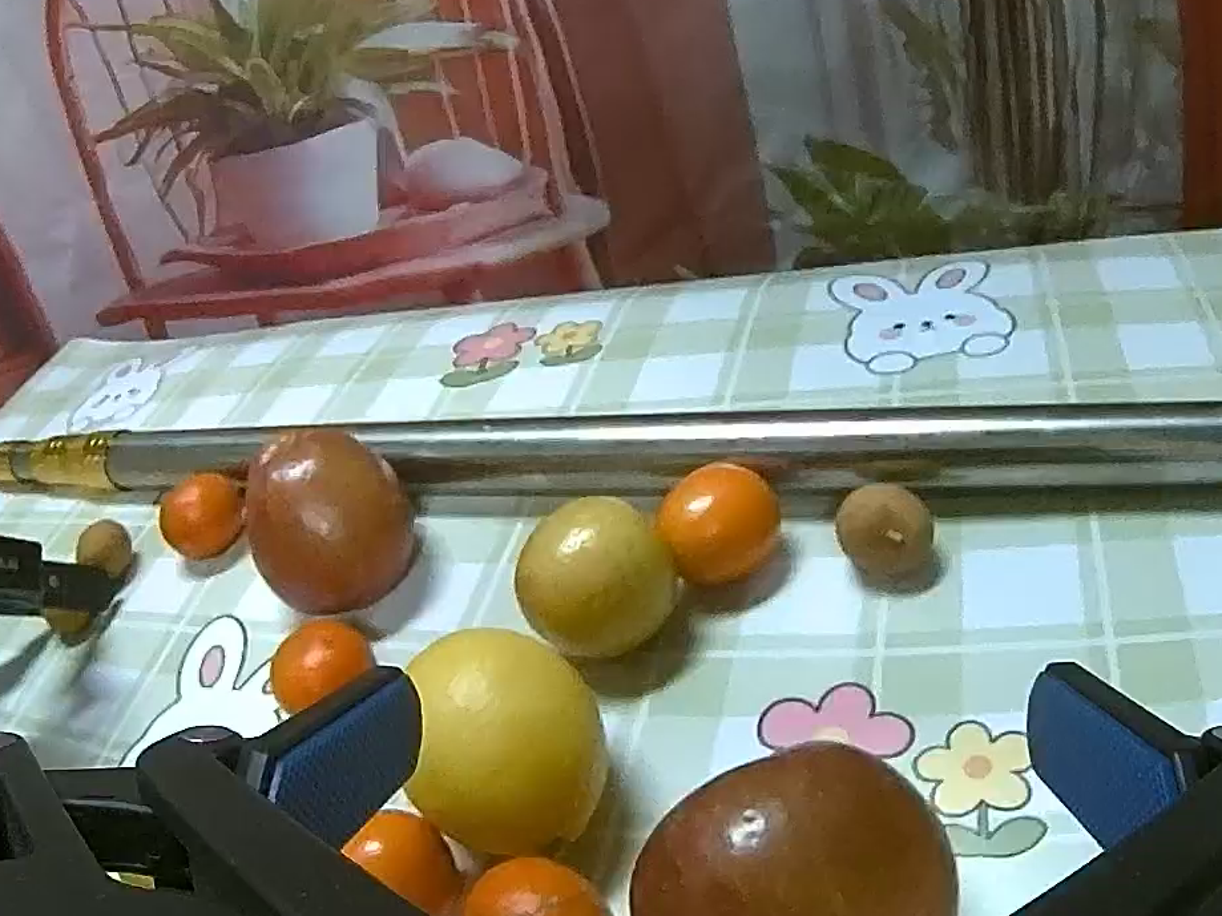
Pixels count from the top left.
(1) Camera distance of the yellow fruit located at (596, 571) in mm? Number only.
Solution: 268
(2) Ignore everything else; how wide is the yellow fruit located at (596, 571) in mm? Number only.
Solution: 43
